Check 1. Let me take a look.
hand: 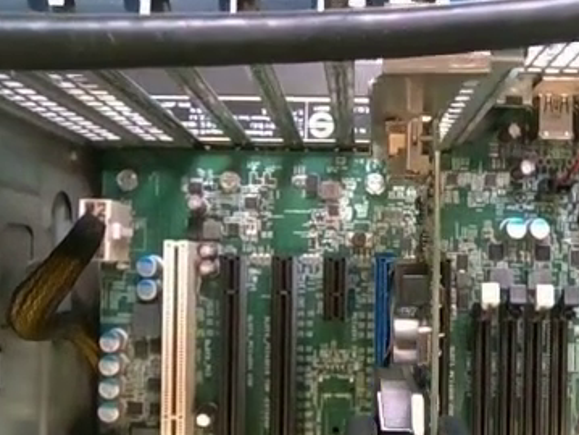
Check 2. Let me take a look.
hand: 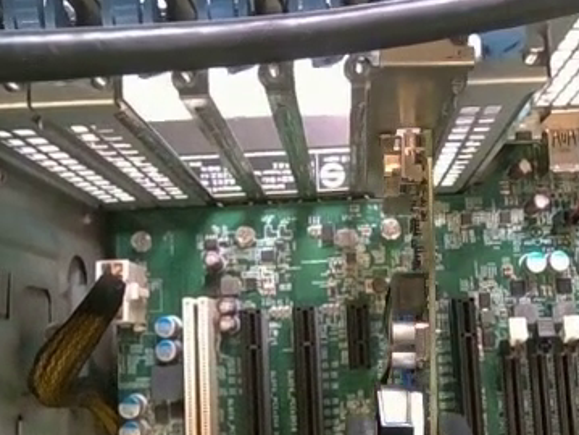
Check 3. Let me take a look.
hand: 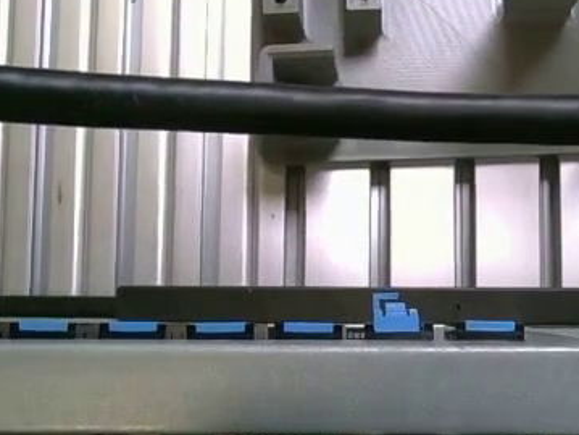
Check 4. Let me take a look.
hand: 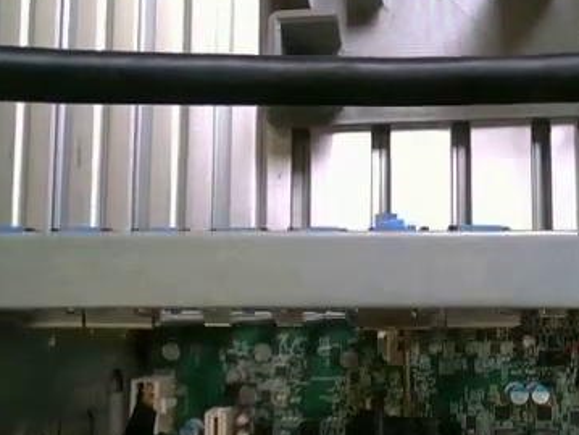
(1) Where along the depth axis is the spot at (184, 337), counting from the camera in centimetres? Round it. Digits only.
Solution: 29
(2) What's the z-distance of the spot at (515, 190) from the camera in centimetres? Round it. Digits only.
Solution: 30
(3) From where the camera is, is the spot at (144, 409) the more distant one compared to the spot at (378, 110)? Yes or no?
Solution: No.
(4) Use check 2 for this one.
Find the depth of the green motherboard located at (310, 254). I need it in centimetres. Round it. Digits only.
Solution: 26
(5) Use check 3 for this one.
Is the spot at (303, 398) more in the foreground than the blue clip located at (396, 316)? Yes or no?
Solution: Yes.
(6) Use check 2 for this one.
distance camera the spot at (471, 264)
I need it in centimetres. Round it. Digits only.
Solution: 25
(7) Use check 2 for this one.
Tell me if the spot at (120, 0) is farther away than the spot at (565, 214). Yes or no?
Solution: No.
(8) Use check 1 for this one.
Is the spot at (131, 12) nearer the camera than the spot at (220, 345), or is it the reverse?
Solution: spot at (131, 12)
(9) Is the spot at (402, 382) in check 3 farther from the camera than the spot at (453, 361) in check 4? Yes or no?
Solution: No.
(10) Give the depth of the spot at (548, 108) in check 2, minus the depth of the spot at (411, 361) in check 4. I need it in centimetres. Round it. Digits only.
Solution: -6
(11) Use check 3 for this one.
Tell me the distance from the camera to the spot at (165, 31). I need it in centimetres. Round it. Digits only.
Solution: 32
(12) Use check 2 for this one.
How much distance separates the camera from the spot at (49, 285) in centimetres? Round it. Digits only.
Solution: 22
